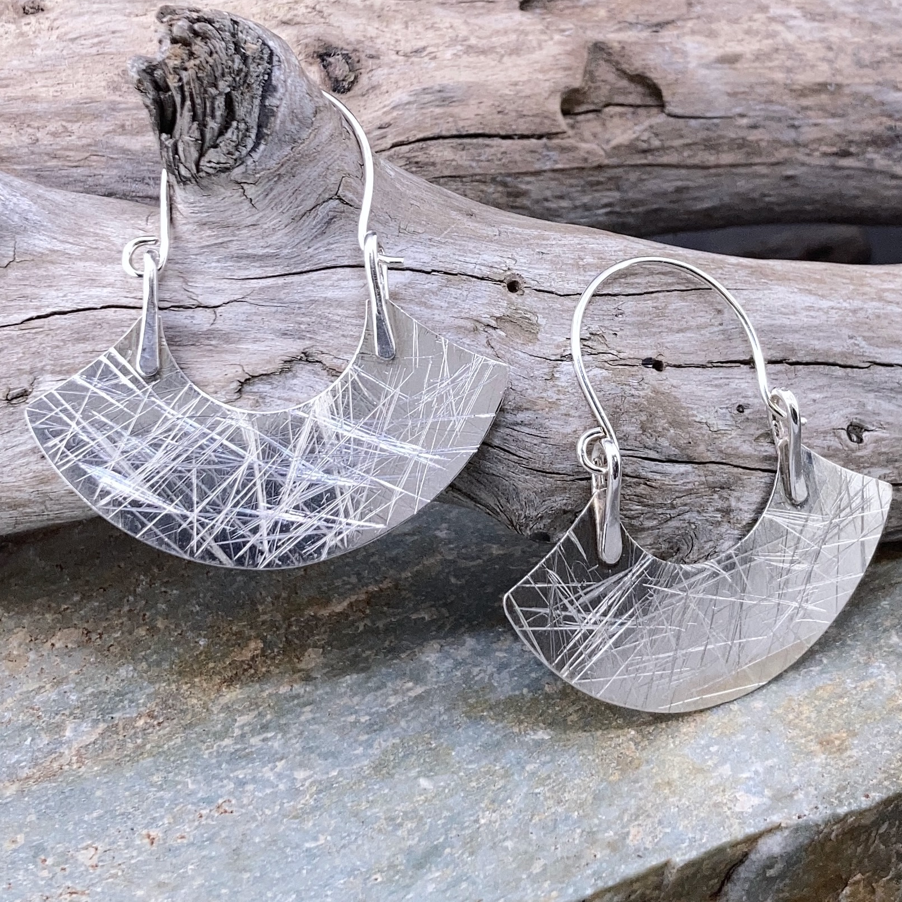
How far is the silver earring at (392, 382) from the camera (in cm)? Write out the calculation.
Edges: (55, 471), (399, 262)
True size ≈ 4.0 cm
Size in pixels = √((399 − 55)² + (471 − 262)²) = 403 px
Focal length ≈ 1080 px
Distance = focal length × true size / size in pixels = 1080 × 4.0 / 403 = 10.7 cm
